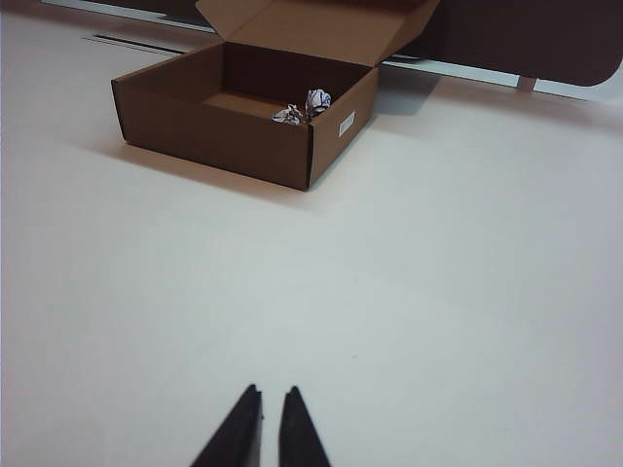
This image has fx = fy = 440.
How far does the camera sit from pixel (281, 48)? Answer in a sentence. The camera sees pixel (281, 48) at a depth of 531 mm.
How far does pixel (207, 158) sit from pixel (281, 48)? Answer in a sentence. The direct distance between pixel (281, 48) and pixel (207, 158) works out to 198 mm.
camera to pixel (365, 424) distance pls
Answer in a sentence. In camera coordinates, pixel (365, 424) has a depth of 220 mm.
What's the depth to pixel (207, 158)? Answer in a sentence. Pixel (207, 158) is at a depth of 416 mm.
